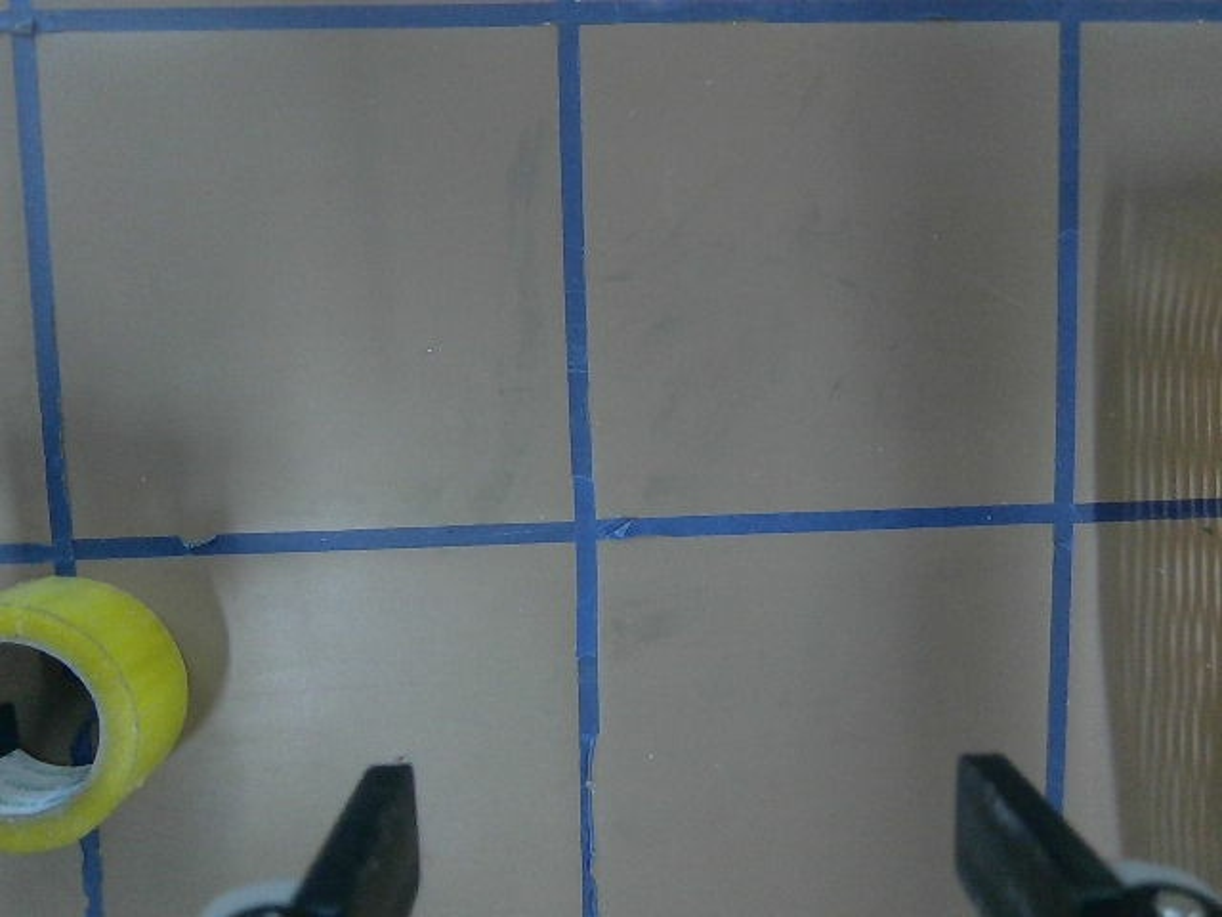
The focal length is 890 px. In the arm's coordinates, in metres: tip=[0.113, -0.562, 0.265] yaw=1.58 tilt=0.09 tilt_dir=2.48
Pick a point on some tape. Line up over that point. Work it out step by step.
Tape: pixel (83, 621)
Where the gripper would land: (609, 556)
Error right in the picture ≈ -0.230 m
Error up in the picture ≈ -0.014 m
Picture right, in the arm's axes = (cos(yaw), sin(yaw)) = (cos(1.58), sin(1.58)) = (-0.009, 1.000)
Picture up, in the arm's axes = (-sin(yaw), cos(yaw)) = (-1.000, -0.009)
Move = error right * picture right + error up * picture up = -0.230 * (-0.009, 1.000) + (-0.014) * (-1.000, -0.009) = (0.016, -0.230) m
New position = tip + move = (0.113, -0.562) + (0.016, -0.230) = (0.129, -0.792) m
Length of the move = sqrt(0.016^2 + (-0.230)^2) = 0.231 m
Lined up to begin with (within 0.02 m)? 0.231 >= 0.02, so no
